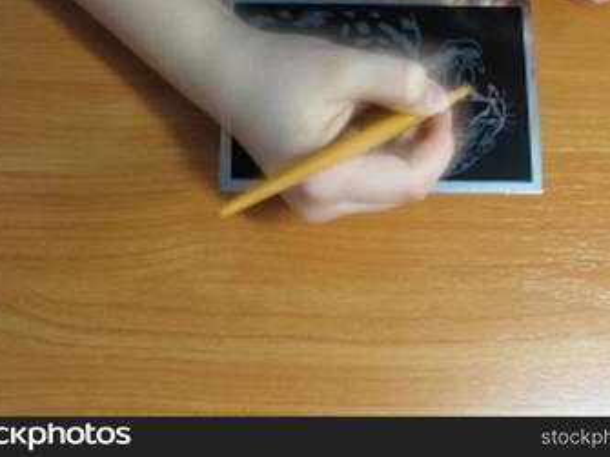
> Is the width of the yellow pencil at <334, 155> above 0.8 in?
no
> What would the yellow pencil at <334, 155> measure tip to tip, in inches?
Approximately 5.3 in.
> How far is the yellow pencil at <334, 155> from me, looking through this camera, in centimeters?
The yellow pencil at <334, 155> sits about 57.3 cm away.
